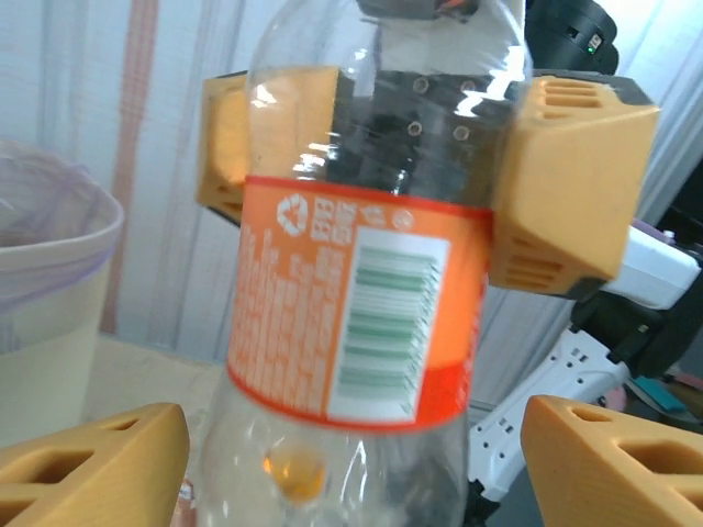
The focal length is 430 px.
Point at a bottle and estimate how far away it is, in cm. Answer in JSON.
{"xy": [385, 103], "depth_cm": 6.7}
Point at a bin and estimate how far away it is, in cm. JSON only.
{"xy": [59, 220], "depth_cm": 45.4}
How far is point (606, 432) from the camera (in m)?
0.072
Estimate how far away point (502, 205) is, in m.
0.068
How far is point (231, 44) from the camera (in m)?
0.573
